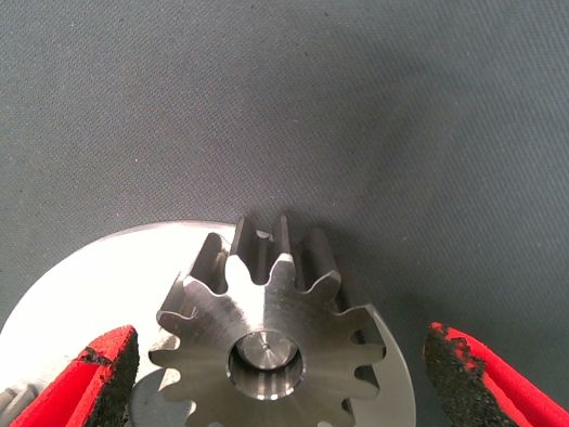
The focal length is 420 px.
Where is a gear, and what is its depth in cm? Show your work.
Pixel: (270, 354)
Opposite edges: (165, 398), (347, 292)
Span in pixels = √((347 - 165)² + (398 - 292)²) = 211 px
True span ≈ 4.7 cm
Depth = focal length · true span / span in pixels = 420 · 4.7 / 211 = 9.4 cm
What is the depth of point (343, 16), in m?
0.105
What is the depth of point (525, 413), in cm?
6.6
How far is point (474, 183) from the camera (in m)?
0.116
